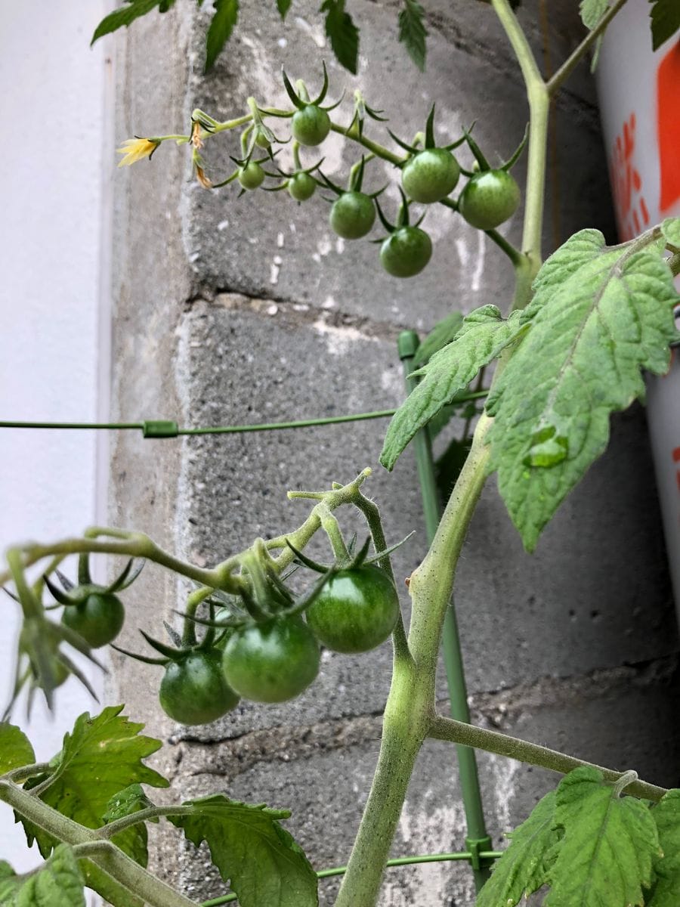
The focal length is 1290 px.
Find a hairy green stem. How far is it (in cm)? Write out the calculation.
Pixel: (530, 753)
Edges: (431, 724), (666, 793)
Size in the image = √((666 − 431)² + (793 − 724)²) = 245 px
Actual size ≈ 7.2 cm
Depth = focal length × actual size / size in the image = 1290 × 7.2 / 245 = 37.9 cm
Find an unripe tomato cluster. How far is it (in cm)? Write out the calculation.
Pixel: (416, 187)
Edges: (248, 158), (511, 215)
Size in the image = √((511 − 248)² + (215 − 158)²) = 269 px
Actual size ≈ 9.8 cm
Depth = focal length × actual size / size in the image = 1290 × 9.8 / 269 = 47.0 cm
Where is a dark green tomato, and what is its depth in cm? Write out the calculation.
Pixel: (272, 659)
Edges: (225, 675), (318, 644)
Size in the image = √((318 − 225)² + (675 − 644)²) = 98 px
Actual size ≈ 2.3 cm
Depth = focal length × actual size / size in the image = 1290 × 2.3 / 98 = 30.3 cm
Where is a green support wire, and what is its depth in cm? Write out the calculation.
Pixel: (452, 644)
Edges: (406, 331), (479, 889)
Size in the image = √((479 − 406)² + (889 − 331)²) = 563 px
Actual size ≈ 23.3 cm
Depth = focal length × actual size / size in the image = 1290 × 23.3 / 563 = 53.4 cm
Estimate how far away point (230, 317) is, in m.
0.578
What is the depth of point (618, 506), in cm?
72.6
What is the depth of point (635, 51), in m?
0.586
